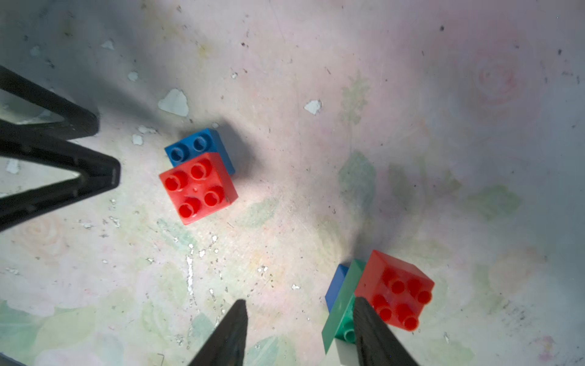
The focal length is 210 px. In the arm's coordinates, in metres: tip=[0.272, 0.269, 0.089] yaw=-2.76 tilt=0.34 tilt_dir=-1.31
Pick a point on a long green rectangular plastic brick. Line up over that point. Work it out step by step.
Long green rectangular plastic brick: at (338, 328)
Where the gripper would land: (291, 240)
Error right in the picture ≈ 0.032 m
Error up in the picture ≈ -0.044 m
Picture right, in the arm's axes = (cos(yaw), sin(yaw)) = (cos(-2.76), sin(-2.76)) = (-0.928, -0.372)
Picture up, in the arm's axes = (-sin(yaw), cos(yaw)) = (0.372, -0.928)
Move = error right × picture right + error up × picture up = 0.032 × (-0.928, -0.372) + (-0.044) × (0.372, -0.928) = (-0.046, 0.029) m
New position = tip + move = (0.272, 0.269) + (-0.046, 0.029) = (0.226, 0.298) m
Length of the move = √((-0.046)² + 0.029²) = 0.054 m
Lined up before the move (within 0.02 m)? 0.054 ≥ 0.02, so no
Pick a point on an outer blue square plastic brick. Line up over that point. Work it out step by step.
Outer blue square plastic brick: at (332, 294)
Where the gripper would land: (291, 240)
Error right in the picture ≈ 0.034 m
Error up in the picture ≈ -0.039 m
Picture right, in the arm's axes = (cos(yaw), sin(yaw)) = (cos(-2.76), sin(-2.76)) = (-0.928, -0.372)
Picture up, in the arm's axes = (-sin(yaw), cos(yaw)) = (0.372, -0.928)
Move = error right × picture right + error up × picture up = 0.034 × (-0.928, -0.372) + (-0.039) × (0.372, -0.928) = (-0.046, 0.024) m
New position = tip + move = (0.272, 0.269) + (-0.046, 0.024) = (0.226, 0.293) m
Length of the move = √((-0.046)² + 0.024²) = 0.052 m
Lined up before the move (within 0.02 m)? 0.052 ≥ 0.02, so no
